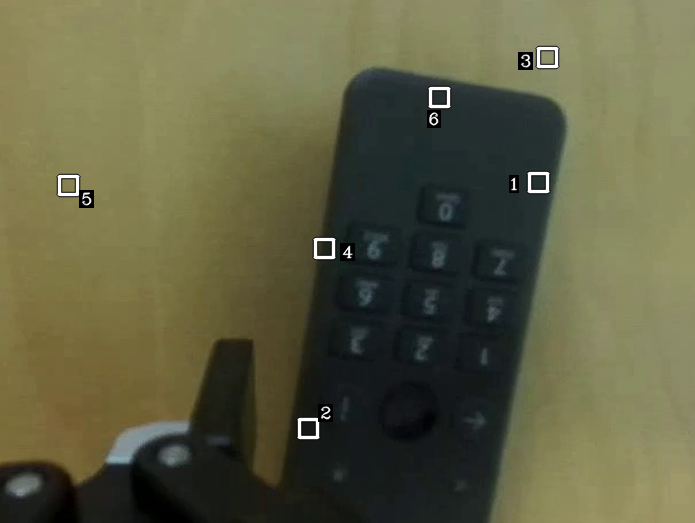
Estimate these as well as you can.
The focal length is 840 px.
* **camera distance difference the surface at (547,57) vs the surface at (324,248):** 33mm
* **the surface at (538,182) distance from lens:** 175mm
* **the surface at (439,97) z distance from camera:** 169mm
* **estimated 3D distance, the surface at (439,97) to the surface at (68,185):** 85mm
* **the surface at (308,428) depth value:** 172mm
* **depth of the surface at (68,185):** 188mm
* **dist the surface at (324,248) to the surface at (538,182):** 47mm
